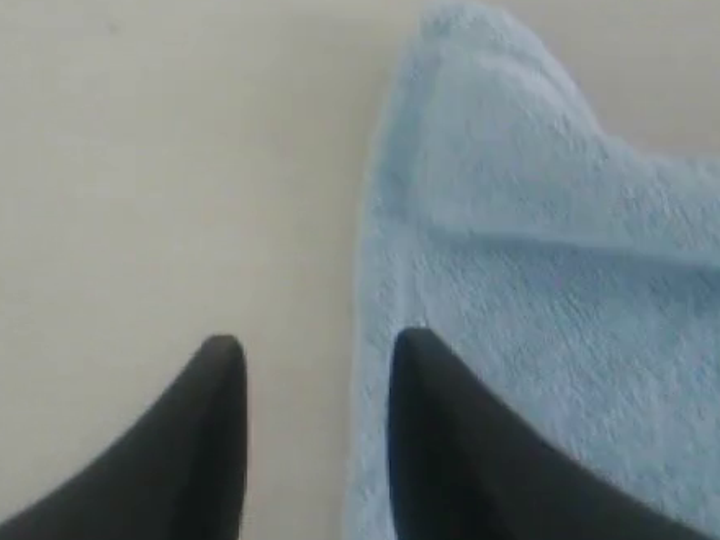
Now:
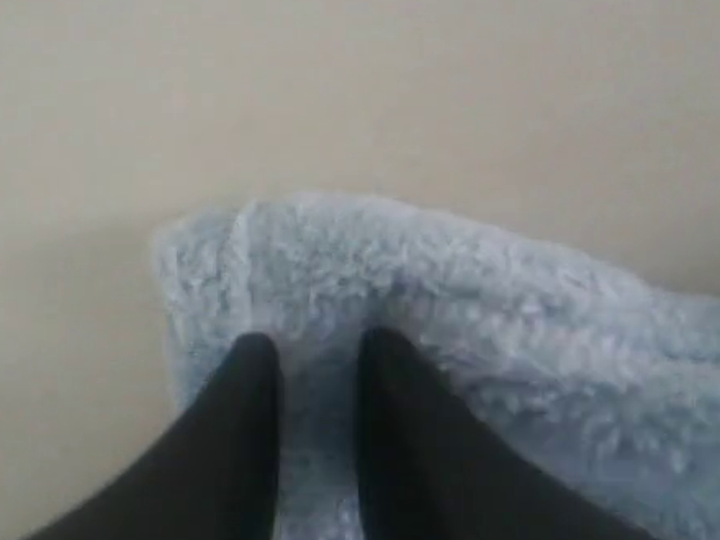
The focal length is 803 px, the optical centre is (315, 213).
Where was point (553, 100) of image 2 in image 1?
out of view
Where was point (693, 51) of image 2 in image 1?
out of view
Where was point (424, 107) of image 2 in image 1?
out of view
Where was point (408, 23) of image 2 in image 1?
out of view
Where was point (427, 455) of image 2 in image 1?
on the gripper
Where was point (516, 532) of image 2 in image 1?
on the gripper
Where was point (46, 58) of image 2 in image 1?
out of view
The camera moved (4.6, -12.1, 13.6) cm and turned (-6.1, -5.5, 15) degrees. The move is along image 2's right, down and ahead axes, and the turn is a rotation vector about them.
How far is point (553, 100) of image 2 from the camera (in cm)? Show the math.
Same point in image 1: out of view, so can't triangulate
Depth by eye ≈ 13.2 cm
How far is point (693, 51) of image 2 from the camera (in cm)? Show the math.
Same point in image 1: out of view, so can't triangulate
Depth by eye ≈ 12.6 cm
